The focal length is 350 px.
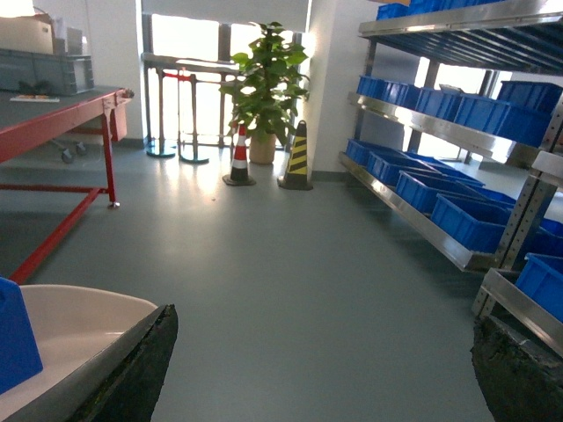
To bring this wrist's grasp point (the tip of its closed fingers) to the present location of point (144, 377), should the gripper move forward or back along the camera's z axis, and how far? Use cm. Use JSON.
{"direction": "back", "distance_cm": 2.0}

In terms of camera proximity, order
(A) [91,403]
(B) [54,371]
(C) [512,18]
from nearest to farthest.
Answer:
(A) [91,403] < (B) [54,371] < (C) [512,18]

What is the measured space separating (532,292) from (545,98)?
3.848 ft

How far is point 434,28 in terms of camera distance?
6.640 feet

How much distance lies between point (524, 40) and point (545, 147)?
0.72m

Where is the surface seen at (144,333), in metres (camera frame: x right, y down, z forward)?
(-0.034, 0.027, 0.083)

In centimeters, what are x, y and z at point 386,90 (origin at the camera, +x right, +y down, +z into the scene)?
(74.0, -96.3, 264.5)

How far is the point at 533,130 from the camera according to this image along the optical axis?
1617mm

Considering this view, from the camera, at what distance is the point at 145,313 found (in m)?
0.31

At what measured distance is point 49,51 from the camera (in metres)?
2.11

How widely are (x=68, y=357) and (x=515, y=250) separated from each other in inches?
72.64

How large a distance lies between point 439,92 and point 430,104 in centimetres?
8.6

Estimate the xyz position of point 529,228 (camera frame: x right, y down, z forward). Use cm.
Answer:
(108.8, 4.8, 158.2)

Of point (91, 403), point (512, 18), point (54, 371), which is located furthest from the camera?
point (512, 18)

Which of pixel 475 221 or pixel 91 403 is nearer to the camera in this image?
pixel 91 403

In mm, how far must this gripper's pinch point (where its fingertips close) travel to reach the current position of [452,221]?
2014

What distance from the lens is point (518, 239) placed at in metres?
1.63

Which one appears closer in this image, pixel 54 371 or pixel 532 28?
pixel 54 371

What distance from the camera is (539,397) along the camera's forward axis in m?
0.07

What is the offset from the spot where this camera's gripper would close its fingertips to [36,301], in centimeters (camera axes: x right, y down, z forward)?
(-22.2, 4.9, 19.4)

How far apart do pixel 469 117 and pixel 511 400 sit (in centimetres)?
198.7

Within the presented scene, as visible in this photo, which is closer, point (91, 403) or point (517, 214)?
point (91, 403)

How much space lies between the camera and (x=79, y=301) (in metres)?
0.31

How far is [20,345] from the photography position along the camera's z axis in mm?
260

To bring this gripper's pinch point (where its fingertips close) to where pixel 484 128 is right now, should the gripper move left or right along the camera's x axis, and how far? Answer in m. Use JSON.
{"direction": "right", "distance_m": 0.931}

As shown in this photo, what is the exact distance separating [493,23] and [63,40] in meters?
2.33

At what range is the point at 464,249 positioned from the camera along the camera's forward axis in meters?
1.78
